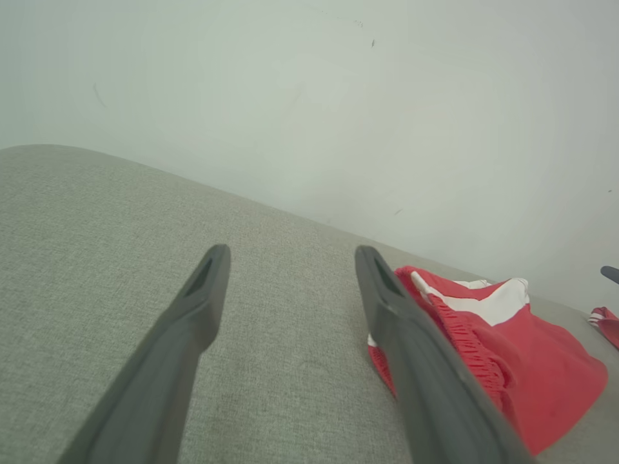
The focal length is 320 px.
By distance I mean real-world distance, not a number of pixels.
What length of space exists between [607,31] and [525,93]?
0.150m

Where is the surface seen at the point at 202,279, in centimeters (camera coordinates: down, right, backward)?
(1.4, -3.2, -8.9)

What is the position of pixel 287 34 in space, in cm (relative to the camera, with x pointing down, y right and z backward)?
(-30.4, -3.4, -48.2)

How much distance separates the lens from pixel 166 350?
0.209ft

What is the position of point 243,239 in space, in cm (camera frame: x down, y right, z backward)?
(0.7, -6.8, -31.4)

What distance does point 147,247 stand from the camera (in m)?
0.251

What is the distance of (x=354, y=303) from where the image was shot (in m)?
0.293

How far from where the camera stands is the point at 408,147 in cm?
58.0

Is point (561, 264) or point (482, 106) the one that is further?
point (561, 264)

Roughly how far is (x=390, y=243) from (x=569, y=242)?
0.396 metres

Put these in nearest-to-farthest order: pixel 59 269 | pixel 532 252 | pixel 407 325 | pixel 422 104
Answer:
pixel 407 325
pixel 59 269
pixel 422 104
pixel 532 252

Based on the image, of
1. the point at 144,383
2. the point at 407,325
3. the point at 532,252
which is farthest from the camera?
the point at 532,252

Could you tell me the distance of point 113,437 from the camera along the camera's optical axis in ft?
0.153

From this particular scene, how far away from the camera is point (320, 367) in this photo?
0.217m

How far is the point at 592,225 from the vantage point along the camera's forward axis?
2.264 feet

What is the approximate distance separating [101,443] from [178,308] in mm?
34

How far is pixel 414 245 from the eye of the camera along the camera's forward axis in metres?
0.679

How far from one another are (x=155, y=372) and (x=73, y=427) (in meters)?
0.129

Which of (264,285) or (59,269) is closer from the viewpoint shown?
(59,269)

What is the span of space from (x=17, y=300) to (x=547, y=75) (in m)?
0.751

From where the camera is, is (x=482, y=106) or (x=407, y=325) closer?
(x=407, y=325)

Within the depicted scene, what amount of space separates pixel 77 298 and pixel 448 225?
0.649 m

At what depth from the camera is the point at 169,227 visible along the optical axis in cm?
28.5
